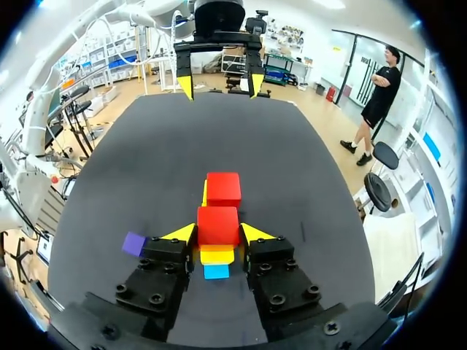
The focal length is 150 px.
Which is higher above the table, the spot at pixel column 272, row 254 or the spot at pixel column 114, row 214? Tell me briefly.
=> The spot at pixel column 272, row 254 is higher.
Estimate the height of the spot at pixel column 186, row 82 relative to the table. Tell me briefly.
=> It's 16.6 centimetres up.
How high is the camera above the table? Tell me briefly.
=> The camera is at 23.1 centimetres.
